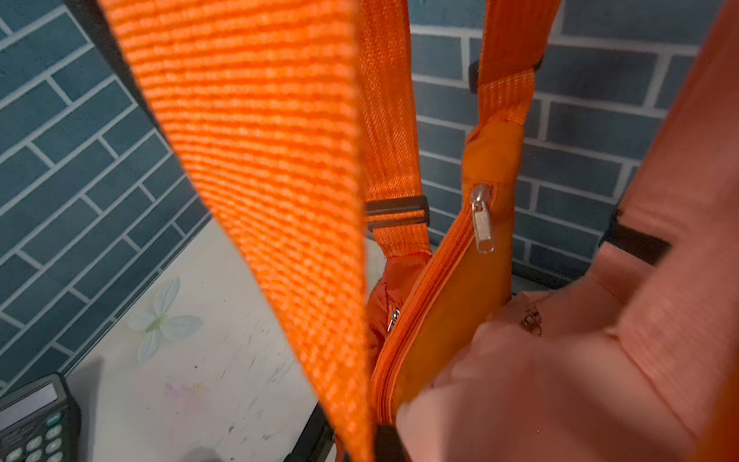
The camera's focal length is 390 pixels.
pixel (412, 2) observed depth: 27.8 cm
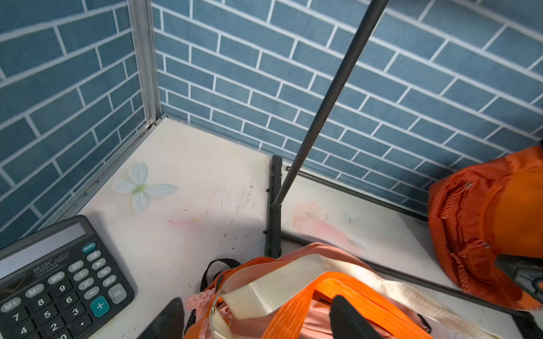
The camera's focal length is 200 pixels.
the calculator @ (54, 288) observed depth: 22.7 cm
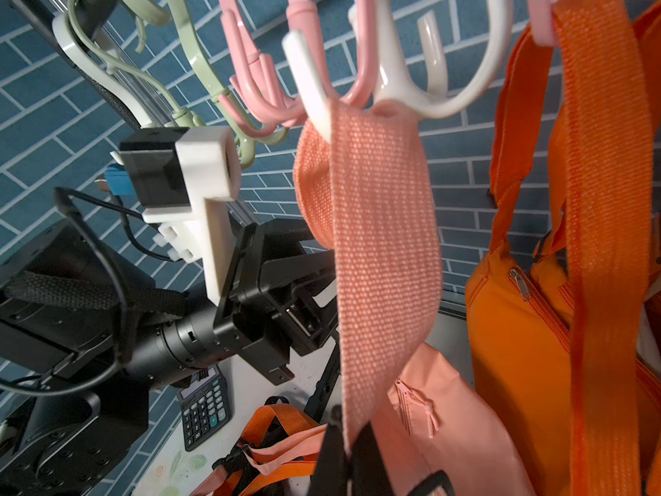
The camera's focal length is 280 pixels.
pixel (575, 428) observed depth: 14.5 cm
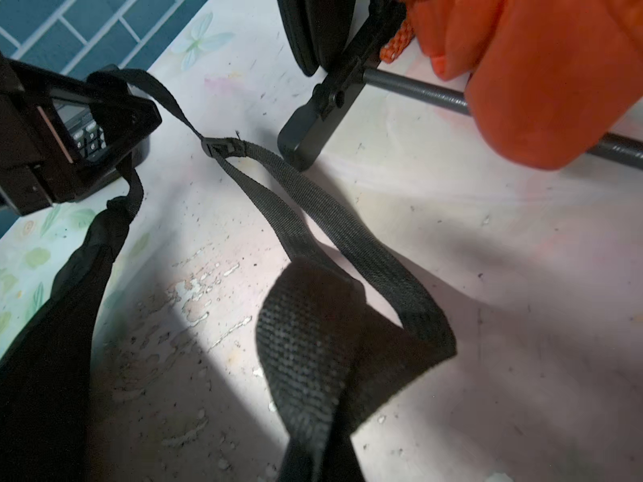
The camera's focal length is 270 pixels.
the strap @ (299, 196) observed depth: 21.0 cm
